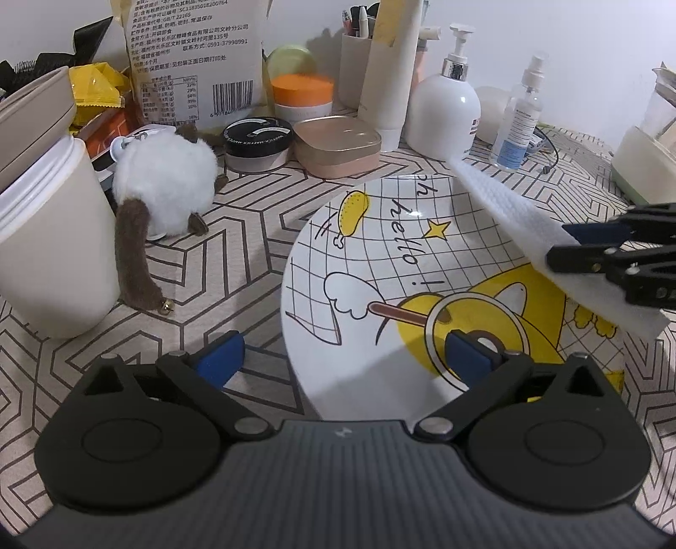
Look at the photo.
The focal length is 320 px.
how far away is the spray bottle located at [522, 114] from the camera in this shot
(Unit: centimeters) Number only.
26.0

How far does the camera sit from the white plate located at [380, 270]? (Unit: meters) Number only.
0.185

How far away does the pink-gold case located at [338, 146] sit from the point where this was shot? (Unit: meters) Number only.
0.249

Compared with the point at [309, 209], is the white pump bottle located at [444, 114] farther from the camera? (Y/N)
Y

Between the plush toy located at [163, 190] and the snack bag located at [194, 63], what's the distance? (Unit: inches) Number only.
5.7

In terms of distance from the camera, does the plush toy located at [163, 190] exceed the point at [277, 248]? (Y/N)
N

